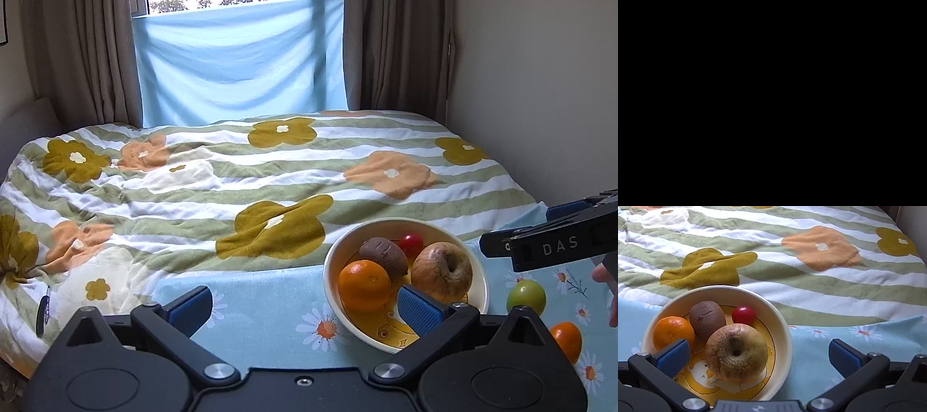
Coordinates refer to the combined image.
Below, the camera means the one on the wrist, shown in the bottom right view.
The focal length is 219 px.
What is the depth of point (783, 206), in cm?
94.5
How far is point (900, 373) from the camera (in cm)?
7.4
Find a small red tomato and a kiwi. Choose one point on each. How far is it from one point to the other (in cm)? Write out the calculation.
Small red tomato: at (743, 314), depth: about 30.8 cm
Kiwi: at (707, 318), depth: about 28.6 cm
Gap in the image plane: about 4.7 cm
Depth gap = 30.8 - 28.6 = 2.2 cm
Straight-line distance = sqrt(gap in the image plane^2 + depth gap^2) = sqrt(4.7^2 + 2.2^2) = 5.2 cm
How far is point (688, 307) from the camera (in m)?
0.32
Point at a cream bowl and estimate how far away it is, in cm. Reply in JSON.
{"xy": [781, 322], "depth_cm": 29.2}
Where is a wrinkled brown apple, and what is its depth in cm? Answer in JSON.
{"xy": [736, 353], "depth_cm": 23.1}
